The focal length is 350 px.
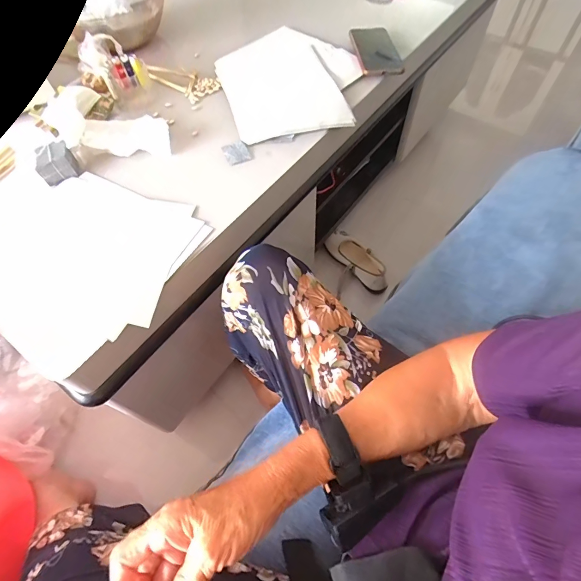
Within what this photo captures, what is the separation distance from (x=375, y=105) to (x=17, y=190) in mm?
660

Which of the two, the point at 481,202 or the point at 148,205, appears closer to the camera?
the point at 148,205

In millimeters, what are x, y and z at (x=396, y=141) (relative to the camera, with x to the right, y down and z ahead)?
(316, -446, 1052)

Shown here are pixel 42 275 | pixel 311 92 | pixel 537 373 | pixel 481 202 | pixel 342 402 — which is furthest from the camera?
pixel 311 92

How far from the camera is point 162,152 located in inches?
21.96

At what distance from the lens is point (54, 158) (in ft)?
1.682

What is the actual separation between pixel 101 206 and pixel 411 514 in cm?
54.2

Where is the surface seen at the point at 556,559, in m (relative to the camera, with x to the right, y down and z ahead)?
(0.123, 0.124, 0.163)

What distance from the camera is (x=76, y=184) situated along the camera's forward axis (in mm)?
542

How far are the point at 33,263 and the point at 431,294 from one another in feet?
1.797

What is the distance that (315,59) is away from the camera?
2.267 feet

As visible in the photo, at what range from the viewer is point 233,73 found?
89.8 centimetres

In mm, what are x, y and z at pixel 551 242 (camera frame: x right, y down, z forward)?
(377, -70, 509)

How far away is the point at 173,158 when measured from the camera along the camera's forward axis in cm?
56.0

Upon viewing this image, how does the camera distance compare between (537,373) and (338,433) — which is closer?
(537,373)

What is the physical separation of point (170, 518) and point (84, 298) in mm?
296

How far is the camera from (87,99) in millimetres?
600

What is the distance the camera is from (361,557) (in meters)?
0.306

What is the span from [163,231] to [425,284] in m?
0.381

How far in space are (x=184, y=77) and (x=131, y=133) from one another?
184 millimetres

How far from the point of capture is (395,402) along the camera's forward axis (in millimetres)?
322

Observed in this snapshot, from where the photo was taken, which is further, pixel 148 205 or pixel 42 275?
pixel 148 205

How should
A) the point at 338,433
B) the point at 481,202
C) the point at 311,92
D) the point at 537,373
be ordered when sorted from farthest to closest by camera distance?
the point at 311,92 > the point at 481,202 > the point at 338,433 > the point at 537,373
